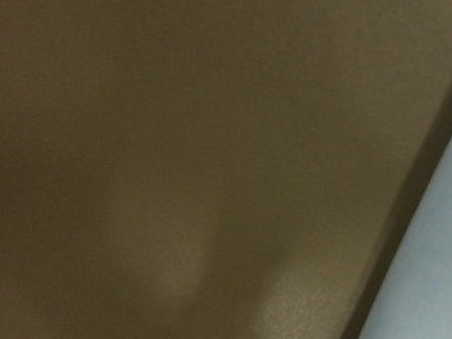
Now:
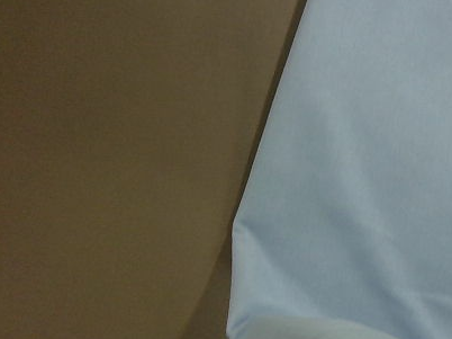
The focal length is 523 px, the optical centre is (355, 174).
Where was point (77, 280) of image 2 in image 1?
out of view
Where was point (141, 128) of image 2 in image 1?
out of view
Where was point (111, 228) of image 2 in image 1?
out of view
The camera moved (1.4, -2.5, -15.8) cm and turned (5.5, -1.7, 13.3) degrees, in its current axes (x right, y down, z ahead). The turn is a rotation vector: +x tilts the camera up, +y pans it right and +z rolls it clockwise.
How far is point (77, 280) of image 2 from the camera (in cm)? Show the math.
Same point in image 1: out of view, so can't triangulate
Depth by eye ≈ 26.2 cm
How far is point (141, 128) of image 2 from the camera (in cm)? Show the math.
Same point in image 1: out of view, so can't triangulate
Depth by eye ≈ 26.1 cm
